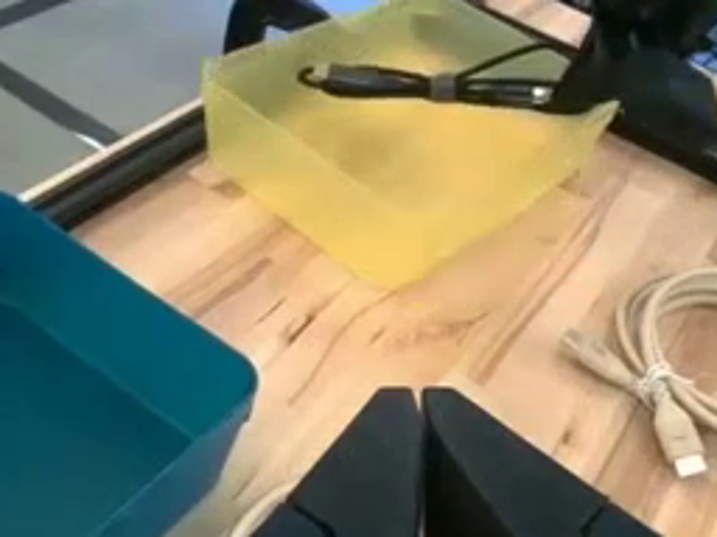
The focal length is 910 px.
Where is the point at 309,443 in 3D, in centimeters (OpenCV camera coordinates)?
(-2.5, 8.9, 45.9)

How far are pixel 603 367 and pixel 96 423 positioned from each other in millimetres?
287

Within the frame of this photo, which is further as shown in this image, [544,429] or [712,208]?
[712,208]

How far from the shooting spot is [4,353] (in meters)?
0.46

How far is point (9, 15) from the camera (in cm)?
234.5

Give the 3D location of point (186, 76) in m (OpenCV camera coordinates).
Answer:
(-0.436, -0.484, 2.289)

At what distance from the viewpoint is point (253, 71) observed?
2.064ft

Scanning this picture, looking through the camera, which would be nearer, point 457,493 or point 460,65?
point 457,493

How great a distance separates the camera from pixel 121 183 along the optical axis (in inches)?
22.17

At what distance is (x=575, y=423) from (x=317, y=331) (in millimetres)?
153

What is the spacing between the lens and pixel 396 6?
29.36 inches

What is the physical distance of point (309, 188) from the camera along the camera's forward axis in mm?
555

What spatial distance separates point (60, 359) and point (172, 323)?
83 mm

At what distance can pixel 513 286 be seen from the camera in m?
0.58

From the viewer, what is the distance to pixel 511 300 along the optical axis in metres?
0.57

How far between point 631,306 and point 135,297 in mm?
325

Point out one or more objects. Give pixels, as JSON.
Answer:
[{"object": "cable", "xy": [435, 82]}]

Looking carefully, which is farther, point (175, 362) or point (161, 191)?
point (161, 191)
